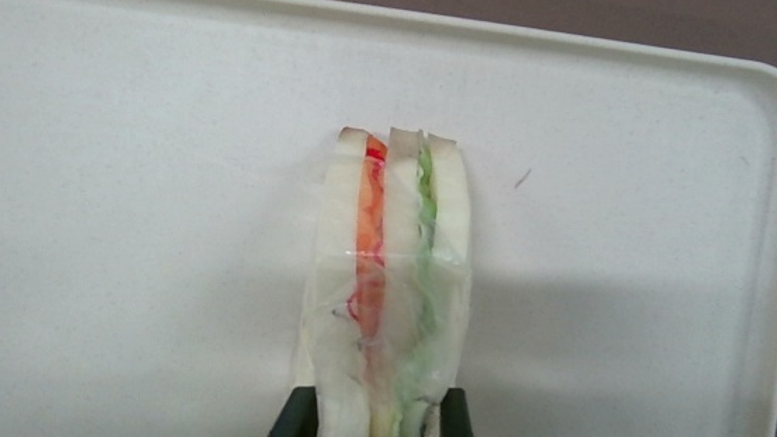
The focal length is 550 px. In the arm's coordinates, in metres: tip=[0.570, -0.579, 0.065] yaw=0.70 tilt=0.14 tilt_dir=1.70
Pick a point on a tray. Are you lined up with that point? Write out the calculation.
Tray: at (138, 178)
Going straight down, the gripper lands at: (381, 415)
Gap right in the picture ≈ -0.092 m
Gap up in the picture ≈ 0.075 m
Picture right, in the arm's axes = (cos(yaw), sin(yaw)) = (cos(0.70), sin(0.70)) = (0.765, 0.644)
Picture up, in the arm's axes = (-sin(yaw), cos(yaw)) = (-0.644, 0.765)
Move = gap right × picture right + gap up × picture up = -0.092 × (0.765, 0.644) + 0.075 × (-0.644, 0.765) = (-0.119, -0.002) m
Goal = tip + move = (0.570, -0.579) + (-0.119, -0.002) = (0.451, -0.581) m
Length of the move = √((-0.119)² + (-0.002)²) = 0.119 m
Lined up (within 0.02 m)? 0.119 ≥ 0.02, so no
